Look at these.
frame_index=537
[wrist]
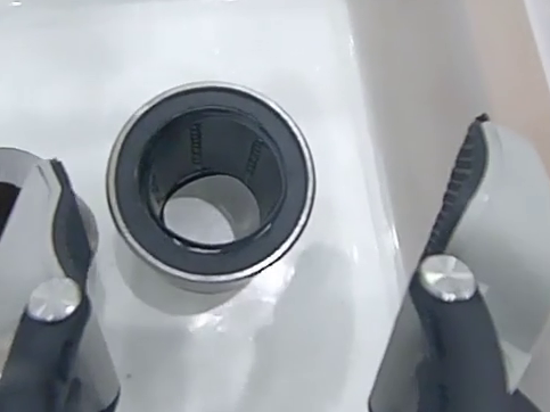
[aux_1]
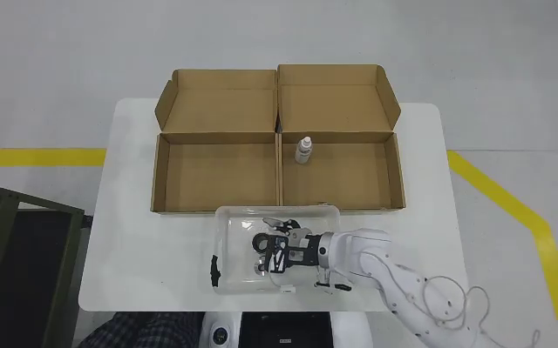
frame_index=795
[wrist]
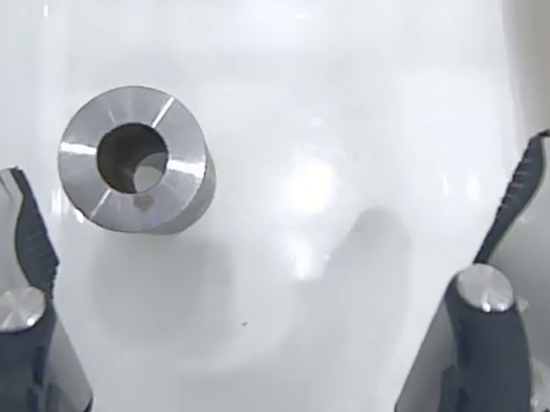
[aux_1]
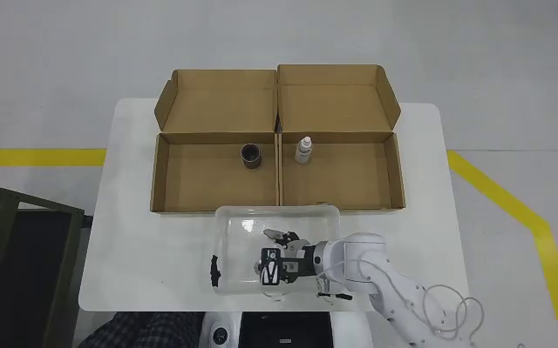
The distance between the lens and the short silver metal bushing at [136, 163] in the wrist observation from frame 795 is 0.146 meters.
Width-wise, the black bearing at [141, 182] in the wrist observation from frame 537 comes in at 0.052 meters.
